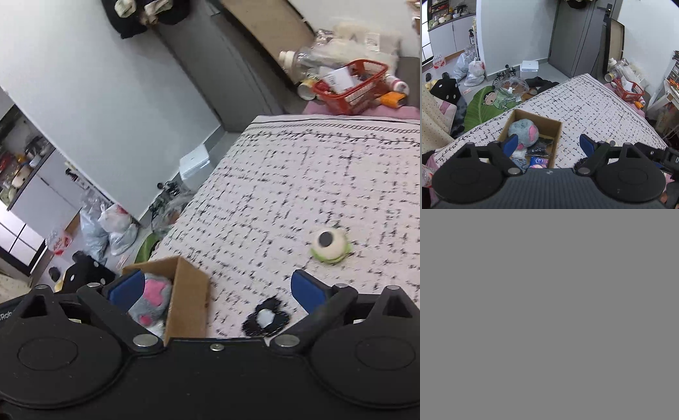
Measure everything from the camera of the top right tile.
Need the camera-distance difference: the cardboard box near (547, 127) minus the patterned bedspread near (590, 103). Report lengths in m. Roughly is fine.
-0.16 m
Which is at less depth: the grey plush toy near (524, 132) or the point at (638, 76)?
the grey plush toy near (524, 132)
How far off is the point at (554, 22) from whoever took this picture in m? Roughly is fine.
1.24 m
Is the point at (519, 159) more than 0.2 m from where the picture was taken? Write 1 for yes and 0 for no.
1
